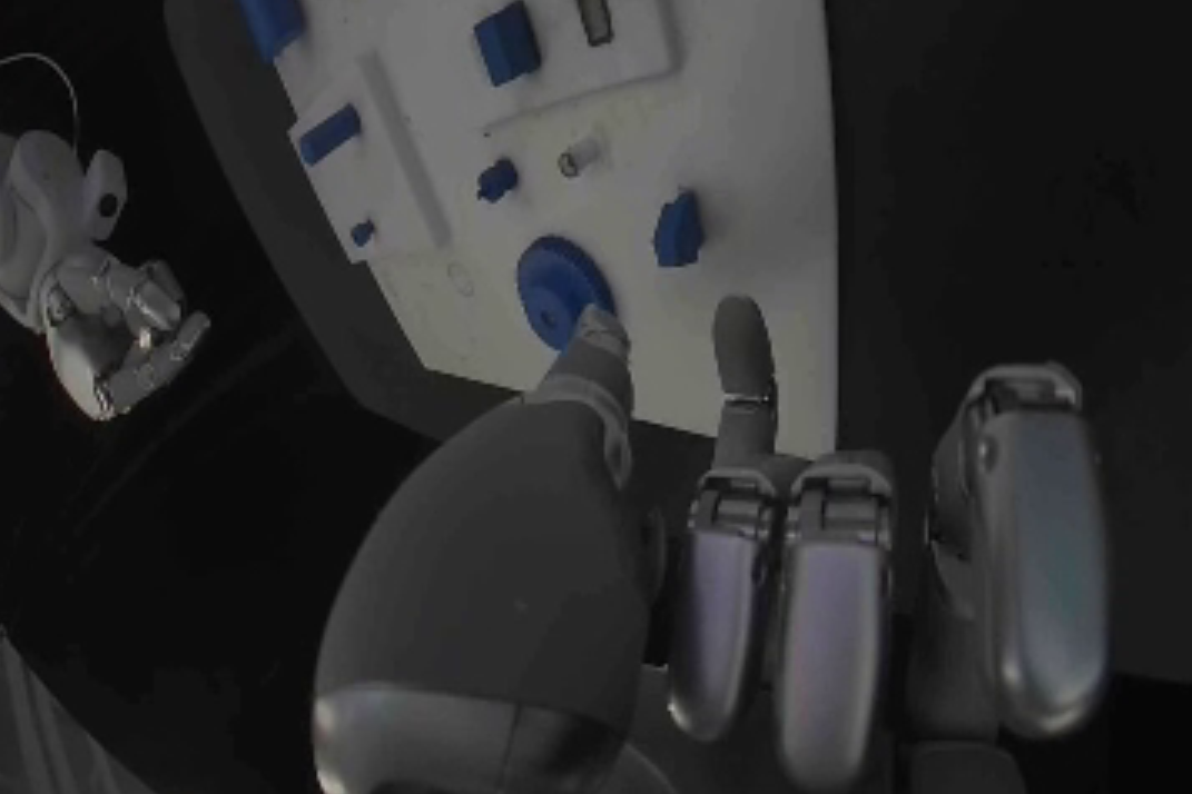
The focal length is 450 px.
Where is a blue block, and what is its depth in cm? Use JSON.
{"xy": [502, 35], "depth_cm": 14.2}
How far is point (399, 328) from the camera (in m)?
0.416
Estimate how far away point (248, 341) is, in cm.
79.6
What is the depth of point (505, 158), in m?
0.211
